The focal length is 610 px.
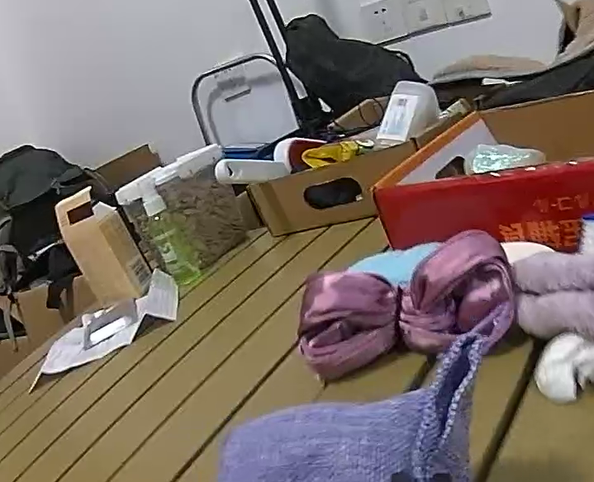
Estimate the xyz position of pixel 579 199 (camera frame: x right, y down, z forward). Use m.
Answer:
(0.167, -0.029, 0.342)

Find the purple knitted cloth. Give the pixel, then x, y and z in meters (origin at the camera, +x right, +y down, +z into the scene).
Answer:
(343, 458), at (0.012, 0.060, 0.164)

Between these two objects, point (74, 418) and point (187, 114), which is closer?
point (74, 418)

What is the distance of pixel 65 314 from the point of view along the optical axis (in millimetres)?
1020

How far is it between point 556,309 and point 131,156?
5.051ft

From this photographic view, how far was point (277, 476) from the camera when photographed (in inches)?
6.93

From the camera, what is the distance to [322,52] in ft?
3.351

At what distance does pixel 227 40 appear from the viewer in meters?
1.392

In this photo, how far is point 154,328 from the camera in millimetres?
597

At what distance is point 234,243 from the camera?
2.507 feet

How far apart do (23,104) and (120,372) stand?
65.88 inches

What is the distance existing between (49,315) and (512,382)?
961mm

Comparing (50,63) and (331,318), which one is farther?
(50,63)

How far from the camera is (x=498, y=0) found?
1.030 metres

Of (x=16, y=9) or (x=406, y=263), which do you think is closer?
(x=406, y=263)

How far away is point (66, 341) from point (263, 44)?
876 mm

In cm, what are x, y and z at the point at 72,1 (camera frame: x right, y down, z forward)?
(-66.4, -69.8, 159.5)

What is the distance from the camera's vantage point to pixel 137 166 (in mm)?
1673
